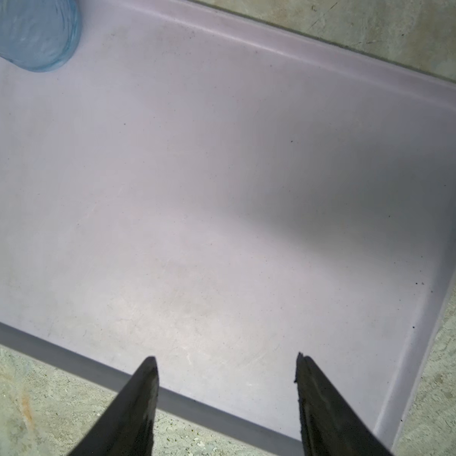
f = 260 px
- Does moving the blue tumbler near x=29, y=30 to the image centre require increasing its x-coordinate?
= yes
- Should a rope on the blue tumbler near x=29, y=30 be pulled rightwards to centre it in the frame?
= yes
